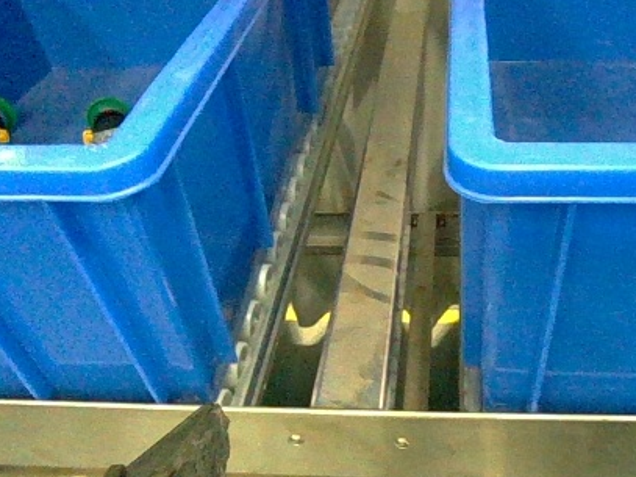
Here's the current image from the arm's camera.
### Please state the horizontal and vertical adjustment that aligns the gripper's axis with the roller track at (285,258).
0.093 m left; 0.123 m down

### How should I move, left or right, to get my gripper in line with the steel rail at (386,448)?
Left

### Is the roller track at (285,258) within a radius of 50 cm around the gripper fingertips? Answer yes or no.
Yes

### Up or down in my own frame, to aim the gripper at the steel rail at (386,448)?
Down

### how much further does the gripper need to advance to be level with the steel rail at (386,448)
0.149 m

